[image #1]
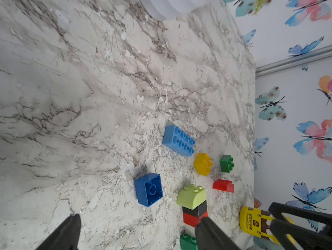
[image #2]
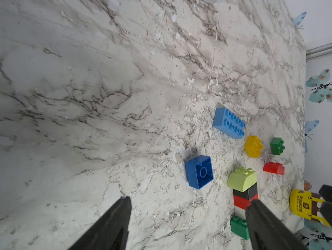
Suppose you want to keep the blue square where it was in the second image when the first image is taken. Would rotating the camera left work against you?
no

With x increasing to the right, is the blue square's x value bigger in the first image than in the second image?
no

